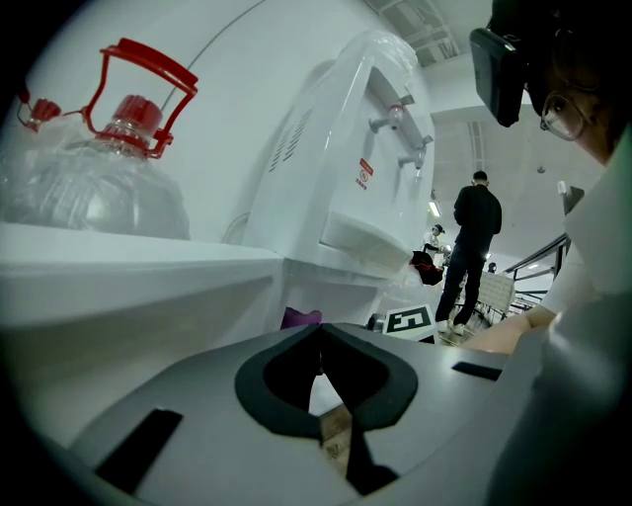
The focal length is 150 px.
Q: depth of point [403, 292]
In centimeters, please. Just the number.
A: 49
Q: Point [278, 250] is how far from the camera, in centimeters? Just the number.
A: 14
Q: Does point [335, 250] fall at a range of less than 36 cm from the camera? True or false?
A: true
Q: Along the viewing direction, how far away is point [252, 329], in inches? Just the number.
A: 5
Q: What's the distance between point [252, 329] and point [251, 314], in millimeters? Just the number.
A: 19
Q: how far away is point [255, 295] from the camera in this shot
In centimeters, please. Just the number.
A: 11
